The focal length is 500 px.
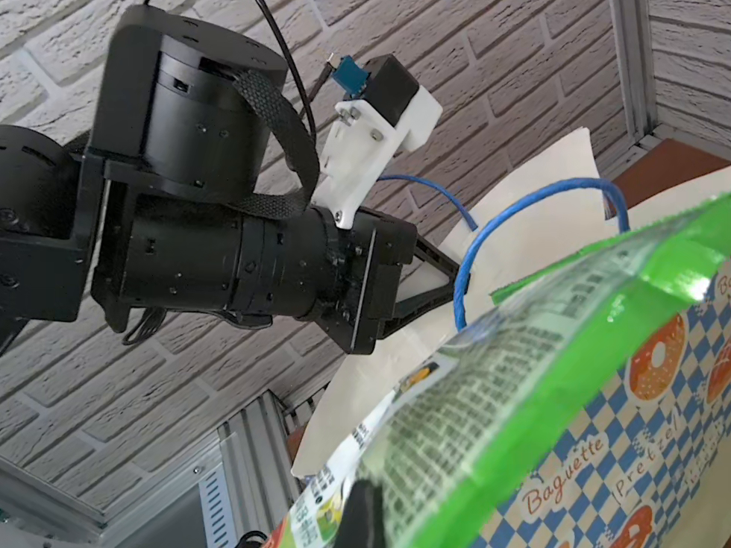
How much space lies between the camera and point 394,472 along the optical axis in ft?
0.268

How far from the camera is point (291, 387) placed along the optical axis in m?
0.793

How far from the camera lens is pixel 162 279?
24.7cm

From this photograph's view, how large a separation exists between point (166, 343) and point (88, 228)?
476mm

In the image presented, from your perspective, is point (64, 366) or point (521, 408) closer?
point (521, 408)

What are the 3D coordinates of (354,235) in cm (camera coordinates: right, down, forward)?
(-0.6, -2.1, 27.9)

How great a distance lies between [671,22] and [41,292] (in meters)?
0.778

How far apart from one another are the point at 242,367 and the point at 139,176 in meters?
0.545

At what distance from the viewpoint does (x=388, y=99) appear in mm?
282

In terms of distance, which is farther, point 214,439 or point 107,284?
point 214,439

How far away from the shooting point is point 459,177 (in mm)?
723

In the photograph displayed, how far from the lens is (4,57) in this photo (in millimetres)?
462

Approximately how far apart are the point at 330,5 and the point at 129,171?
40.7 centimetres

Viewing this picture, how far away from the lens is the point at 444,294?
324 mm

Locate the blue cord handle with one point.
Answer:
(582,184)

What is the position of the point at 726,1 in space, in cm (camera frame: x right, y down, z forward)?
(43.9, -30.8, 56.2)

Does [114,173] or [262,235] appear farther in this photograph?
[262,235]

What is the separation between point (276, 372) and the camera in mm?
768
